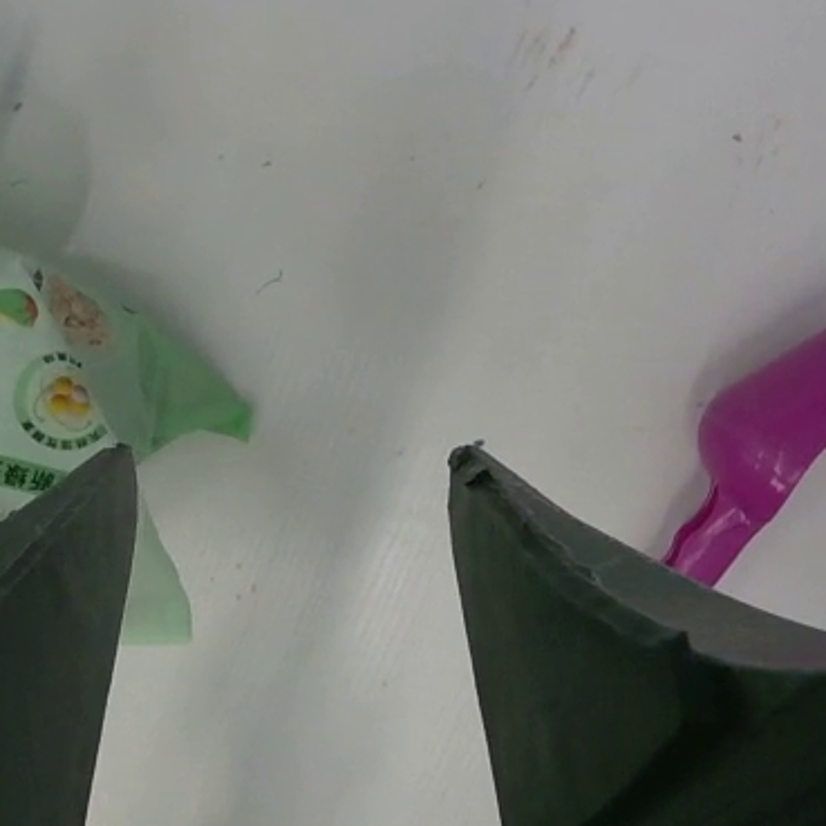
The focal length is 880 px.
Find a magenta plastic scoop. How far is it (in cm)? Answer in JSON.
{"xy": [766, 428], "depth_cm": 37.8}
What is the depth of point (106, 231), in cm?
43.7
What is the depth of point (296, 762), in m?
0.448
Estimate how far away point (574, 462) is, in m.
0.430
